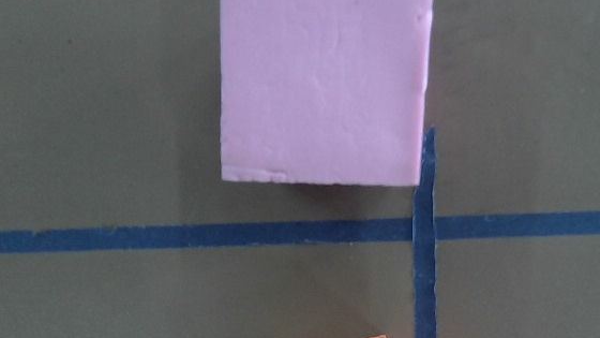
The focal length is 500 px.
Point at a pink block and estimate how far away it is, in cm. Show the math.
Location: (325, 35)
Endpoints: (221, 68), (427, 72)
Size in pixels = √((427 - 221)² + (72 - 68)²) = 206 px
Real size ≈ 6.0 cm
Depth = focal length · real size / size in pixels = 500 · 6.0 / 206 = 14.6 cm
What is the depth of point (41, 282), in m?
0.213
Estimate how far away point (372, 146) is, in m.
0.148
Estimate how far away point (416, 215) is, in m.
0.207
